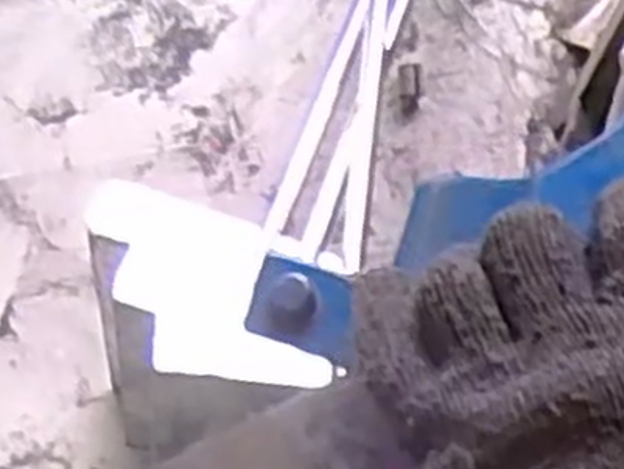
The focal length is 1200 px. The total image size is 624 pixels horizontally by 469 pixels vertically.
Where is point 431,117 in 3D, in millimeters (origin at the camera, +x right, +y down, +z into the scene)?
(119, -115, 1184)

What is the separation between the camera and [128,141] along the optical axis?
3.892 feet

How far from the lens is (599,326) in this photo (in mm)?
337

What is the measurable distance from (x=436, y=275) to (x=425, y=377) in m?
0.031

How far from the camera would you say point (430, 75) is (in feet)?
3.894

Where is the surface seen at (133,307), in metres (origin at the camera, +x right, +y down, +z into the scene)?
(-0.129, 0.053, 0.878)

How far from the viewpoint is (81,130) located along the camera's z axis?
1.185 meters

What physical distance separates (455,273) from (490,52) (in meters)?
0.871

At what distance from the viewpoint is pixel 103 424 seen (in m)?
1.179

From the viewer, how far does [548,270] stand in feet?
1.122

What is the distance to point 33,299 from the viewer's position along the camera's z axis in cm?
117.5

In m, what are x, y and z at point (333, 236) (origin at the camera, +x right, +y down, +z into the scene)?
(0.017, 0.001, 0.920)

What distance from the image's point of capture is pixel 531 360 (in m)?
0.337

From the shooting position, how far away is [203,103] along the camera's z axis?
3.915 feet
